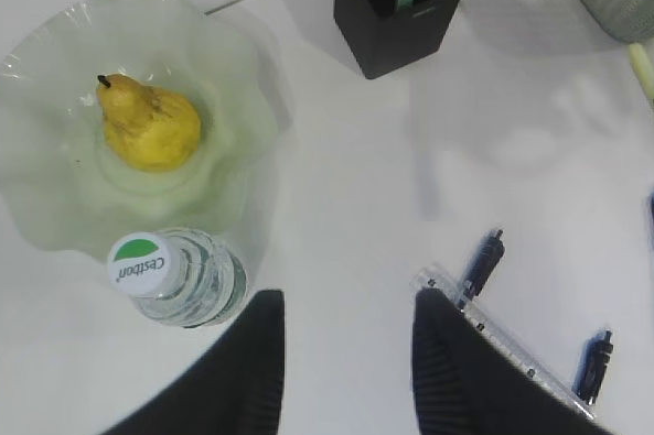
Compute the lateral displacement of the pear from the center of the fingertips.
Looks like 142 mm left.
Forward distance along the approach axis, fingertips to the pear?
286 mm more.
